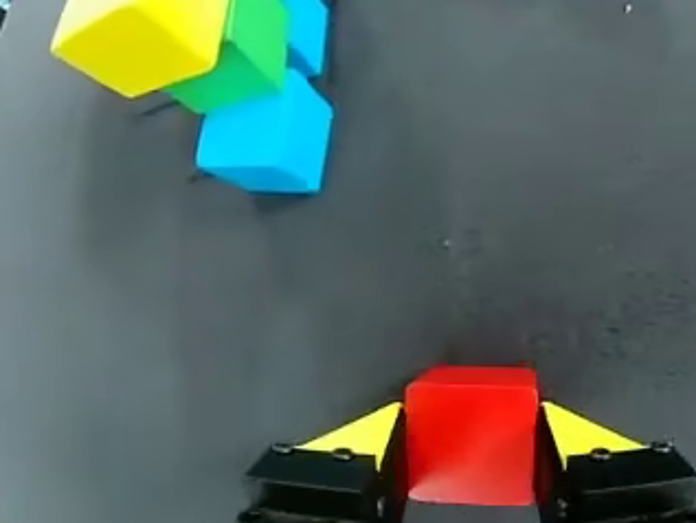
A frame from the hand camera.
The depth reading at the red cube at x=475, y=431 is 9.5 cm.
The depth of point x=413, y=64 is 14.5 cm.
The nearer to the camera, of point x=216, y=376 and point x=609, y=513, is point x=609, y=513.
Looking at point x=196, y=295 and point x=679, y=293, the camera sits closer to point x=679, y=293.
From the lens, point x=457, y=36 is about 14.1 cm away.
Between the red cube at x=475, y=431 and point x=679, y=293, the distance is 7.4 cm.
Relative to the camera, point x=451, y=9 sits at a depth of 14.3 cm.
